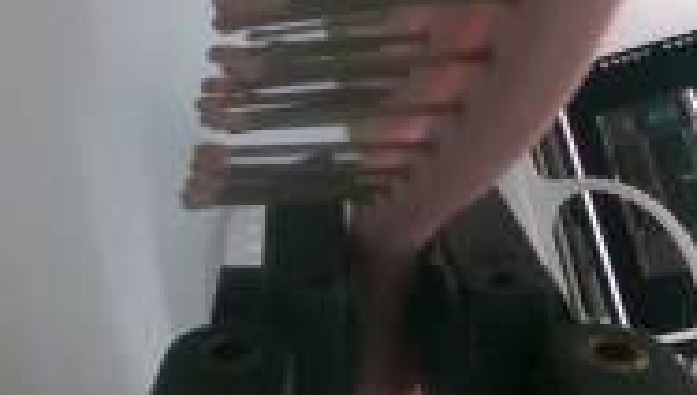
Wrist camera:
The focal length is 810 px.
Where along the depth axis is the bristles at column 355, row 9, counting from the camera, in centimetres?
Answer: 7.3 cm
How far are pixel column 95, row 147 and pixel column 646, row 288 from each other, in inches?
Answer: 66.8 in
